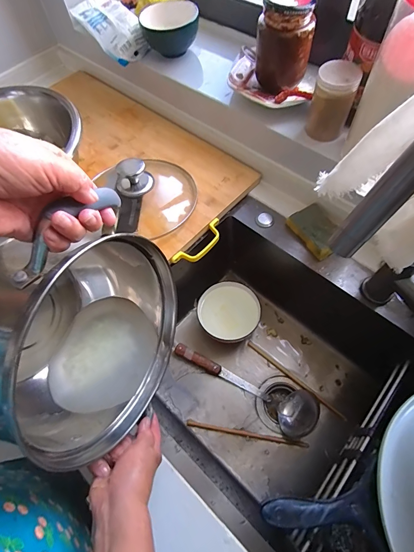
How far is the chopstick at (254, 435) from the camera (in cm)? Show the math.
Endpoints: (185, 422), (309, 445)
Real span ≈ 24.8 cm
Apparent span = √((309 - 185)² + (445 - 422)²) = 126 px
Focal length ≈ 310 px
Depth = focal length × real span / apparent span = 310 × 24.8 / 126 = 61.0 cm
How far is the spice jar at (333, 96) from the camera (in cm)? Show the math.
Endpoints: (345, 60), (318, 141)
Real span ≈ 14.2 cm
Apparent span = √((345 - 318)² + (141 - 60)²) = 85 px
Depth = focal length × real span / apparent span = 310 × 14.2 / 85 = 51.8 cm
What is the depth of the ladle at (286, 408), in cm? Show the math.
Endpoints: (181, 343), (304, 436)
Real span ≈ 32.0 cm
Apparent span = √((304 - 181)² + (436 - 343)²) = 154 px
Depth = focal length × real span / apparent span = 310 × 32.0 / 154 = 64.4 cm
